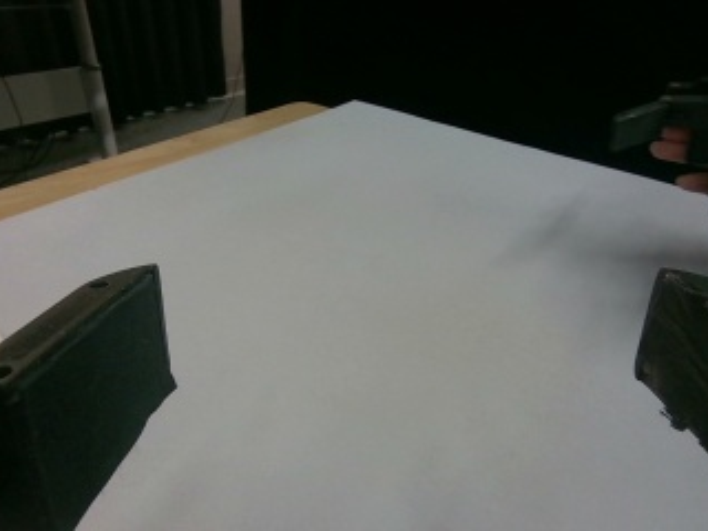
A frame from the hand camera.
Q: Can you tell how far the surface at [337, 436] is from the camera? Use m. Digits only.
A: 0.231
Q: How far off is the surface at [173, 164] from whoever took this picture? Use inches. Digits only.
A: 18.2
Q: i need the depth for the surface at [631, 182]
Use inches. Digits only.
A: 20.2
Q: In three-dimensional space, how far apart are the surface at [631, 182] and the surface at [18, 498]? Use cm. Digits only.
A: 58.0
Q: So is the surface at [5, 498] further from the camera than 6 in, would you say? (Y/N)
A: N.
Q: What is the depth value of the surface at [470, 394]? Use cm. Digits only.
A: 25.9
